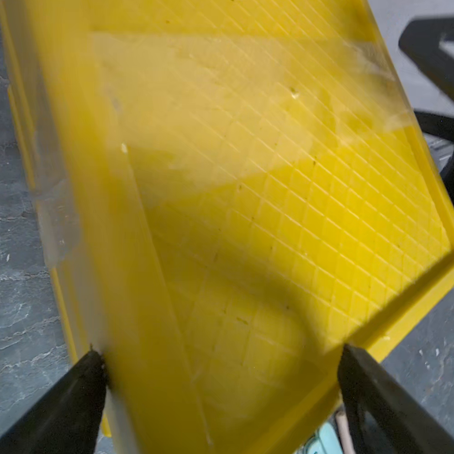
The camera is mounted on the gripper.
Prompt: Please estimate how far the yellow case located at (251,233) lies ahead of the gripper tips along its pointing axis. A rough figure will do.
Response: 0.02 m.

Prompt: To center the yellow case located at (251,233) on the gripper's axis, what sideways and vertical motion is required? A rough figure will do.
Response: Right: 0.01 m, then up: 0.03 m.

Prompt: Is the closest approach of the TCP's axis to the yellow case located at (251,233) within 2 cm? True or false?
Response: False.

